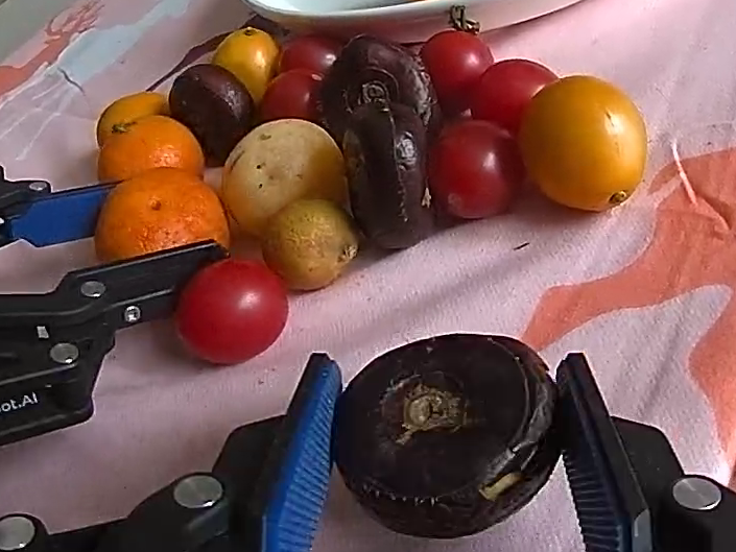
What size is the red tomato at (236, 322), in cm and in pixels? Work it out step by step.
Physical size ≈ 2.8 cm
Edge pixels: (216, 262), (248, 358)
Size in pixels = √((248 - 216)² + (358 - 262)²) = 101 px
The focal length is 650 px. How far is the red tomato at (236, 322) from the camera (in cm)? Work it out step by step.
Depth = focal length × physical size / size in pixels = 650 × 2.8 / 101 = 18.0 cm
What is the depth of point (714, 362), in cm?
13.7
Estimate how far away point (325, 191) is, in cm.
20.1
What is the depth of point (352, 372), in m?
0.17
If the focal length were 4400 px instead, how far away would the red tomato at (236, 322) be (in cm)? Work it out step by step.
Depth = focal length × physical size / size in pixels = 4400 × 2.8 / 101 = 122.0 cm
